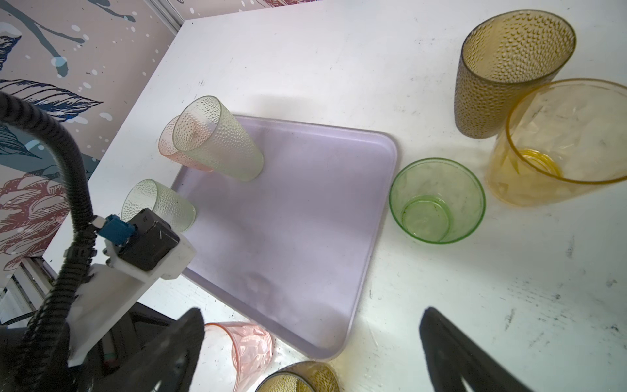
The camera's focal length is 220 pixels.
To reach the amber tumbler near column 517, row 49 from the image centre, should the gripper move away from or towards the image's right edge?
towards
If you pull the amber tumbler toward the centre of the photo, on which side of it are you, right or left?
left
